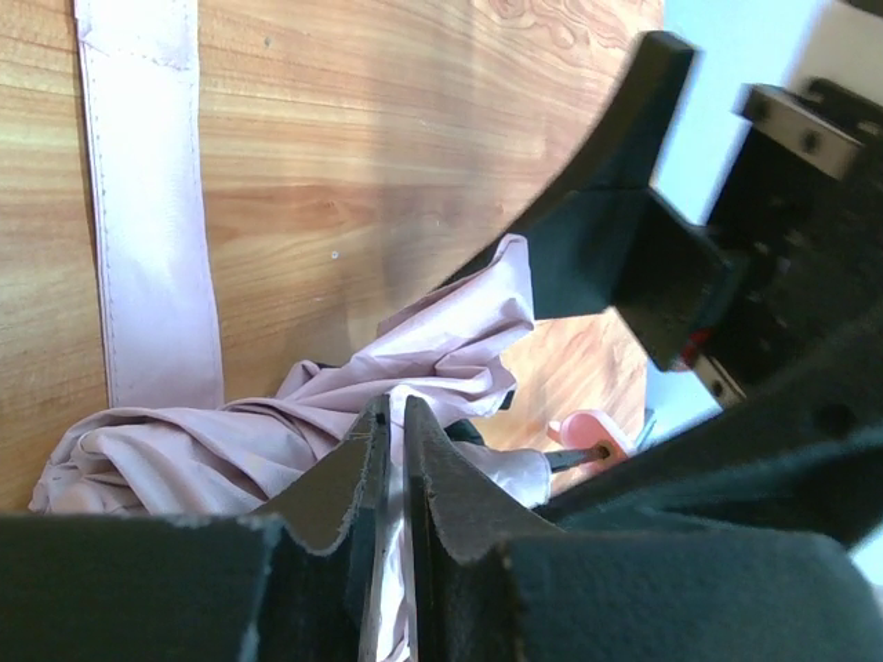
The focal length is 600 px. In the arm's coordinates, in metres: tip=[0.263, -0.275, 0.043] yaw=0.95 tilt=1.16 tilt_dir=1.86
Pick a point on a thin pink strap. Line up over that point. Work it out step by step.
Thin pink strap: pixel (137, 35)
Going straight down, the gripper lands at: (307, 393)
Error right in the image: about -0.043 m
Error up in the image: about 0.084 m
Image right, in the arm's axes = (cos(yaw), sin(yaw)) = (cos(0.95), sin(0.95)) = (0.582, 0.813)
Image up, in the arm's axes = (-sin(yaw), cos(yaw)) = (-0.813, 0.582)
Move = error right * image right + error up * image up = -0.043 * (0.582, 0.813) + 0.084 * (-0.813, 0.582) = (-0.093, 0.014) m
Goal = tip + move = (0.263, -0.275) + (-0.093, 0.014) = (0.170, -0.261) m
Distance to move = sqrt((-0.093)^2 + 0.014^2) = 0.094 m
Lined up already (within 0.02 m)? 0.094 >= 0.02, so no
